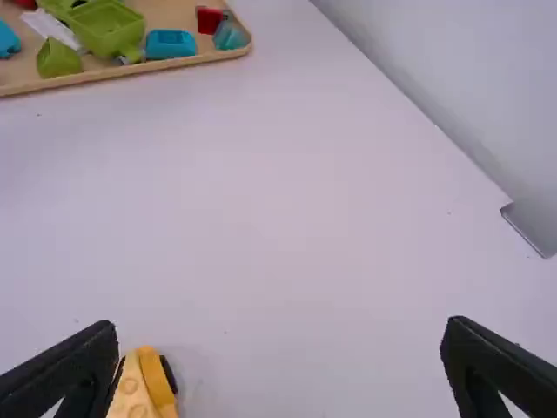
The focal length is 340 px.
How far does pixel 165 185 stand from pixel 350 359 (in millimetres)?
223

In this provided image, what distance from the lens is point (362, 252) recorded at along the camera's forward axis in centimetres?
31.6

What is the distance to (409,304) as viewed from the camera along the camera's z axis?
29.5cm

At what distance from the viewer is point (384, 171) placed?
37.8 centimetres

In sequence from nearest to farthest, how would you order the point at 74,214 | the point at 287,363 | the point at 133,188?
1. the point at 287,363
2. the point at 74,214
3. the point at 133,188

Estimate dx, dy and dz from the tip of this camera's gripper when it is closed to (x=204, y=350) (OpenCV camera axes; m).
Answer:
(-0.056, 0.067, 0.156)

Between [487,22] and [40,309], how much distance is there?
50.6cm

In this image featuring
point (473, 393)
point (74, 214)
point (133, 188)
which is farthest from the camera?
point (133, 188)

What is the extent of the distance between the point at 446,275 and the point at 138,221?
285 millimetres

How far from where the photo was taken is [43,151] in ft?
1.072

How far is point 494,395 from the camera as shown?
0.080 metres

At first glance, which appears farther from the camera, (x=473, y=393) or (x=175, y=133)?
(x=175, y=133)

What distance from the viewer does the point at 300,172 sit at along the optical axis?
35.8cm

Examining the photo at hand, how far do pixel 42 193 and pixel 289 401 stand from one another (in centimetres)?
27.2

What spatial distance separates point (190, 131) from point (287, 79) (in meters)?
0.157

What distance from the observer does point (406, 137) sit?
41.6 centimetres

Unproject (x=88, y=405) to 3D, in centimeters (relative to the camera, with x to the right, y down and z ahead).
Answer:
(-4.6, 4.6, 8.2)

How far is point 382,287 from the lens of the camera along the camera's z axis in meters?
0.299

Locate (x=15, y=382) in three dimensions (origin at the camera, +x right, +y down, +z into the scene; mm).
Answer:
(-49, 31, 62)

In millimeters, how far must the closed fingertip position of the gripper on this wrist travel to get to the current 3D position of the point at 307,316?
188

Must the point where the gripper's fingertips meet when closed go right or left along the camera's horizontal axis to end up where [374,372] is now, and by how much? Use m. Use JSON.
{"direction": "right", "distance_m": 0.072}

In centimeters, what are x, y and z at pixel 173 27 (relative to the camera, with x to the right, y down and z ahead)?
(-14.6, -25.6, 46.6)

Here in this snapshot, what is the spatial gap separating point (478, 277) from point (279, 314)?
19.4cm

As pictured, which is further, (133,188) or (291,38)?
(291,38)

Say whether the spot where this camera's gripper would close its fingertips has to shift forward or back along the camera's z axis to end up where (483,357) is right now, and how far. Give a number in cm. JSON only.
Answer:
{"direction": "back", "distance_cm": 1.9}

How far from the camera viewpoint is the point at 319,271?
29.9 cm

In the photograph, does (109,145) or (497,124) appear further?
(497,124)
